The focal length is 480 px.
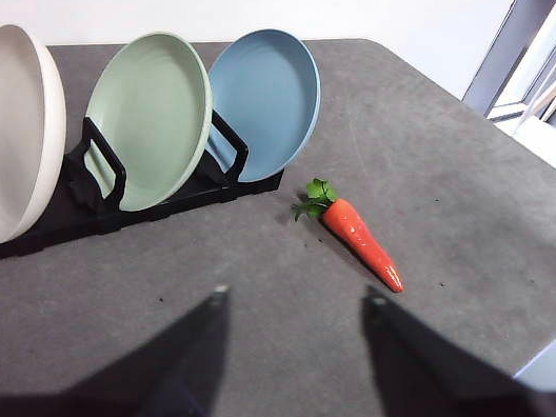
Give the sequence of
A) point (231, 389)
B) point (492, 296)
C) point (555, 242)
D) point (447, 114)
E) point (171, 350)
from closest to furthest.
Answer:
point (171, 350)
point (231, 389)
point (492, 296)
point (555, 242)
point (447, 114)

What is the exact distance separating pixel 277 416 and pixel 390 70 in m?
0.899

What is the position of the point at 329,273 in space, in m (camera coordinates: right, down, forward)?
(0.061, 0.078, 0.571)

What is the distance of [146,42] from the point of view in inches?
21.49

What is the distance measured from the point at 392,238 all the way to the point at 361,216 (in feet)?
0.173

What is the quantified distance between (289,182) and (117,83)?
0.851 ft

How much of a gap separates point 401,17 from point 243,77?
0.815m

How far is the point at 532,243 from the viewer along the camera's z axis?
0.731m

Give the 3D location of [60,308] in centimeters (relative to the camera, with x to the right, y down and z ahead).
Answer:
(-20.0, 9.2, 45.2)

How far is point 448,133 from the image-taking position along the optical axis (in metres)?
0.941

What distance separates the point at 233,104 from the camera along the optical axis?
0.658 metres

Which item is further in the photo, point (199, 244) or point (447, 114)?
point (447, 114)

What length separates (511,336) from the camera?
1.881 feet

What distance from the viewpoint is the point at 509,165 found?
2.971ft

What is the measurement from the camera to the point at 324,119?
2.790ft

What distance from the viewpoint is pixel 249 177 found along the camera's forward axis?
1.998ft

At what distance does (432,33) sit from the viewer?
4.685 feet

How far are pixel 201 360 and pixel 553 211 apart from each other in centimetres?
87.3

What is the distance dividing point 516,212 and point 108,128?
643 millimetres

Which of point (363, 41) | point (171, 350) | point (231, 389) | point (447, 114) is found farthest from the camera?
point (363, 41)

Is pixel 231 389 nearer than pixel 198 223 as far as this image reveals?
Yes

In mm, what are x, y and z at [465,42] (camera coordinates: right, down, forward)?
(628, -555, 1579)

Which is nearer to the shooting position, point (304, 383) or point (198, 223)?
point (304, 383)
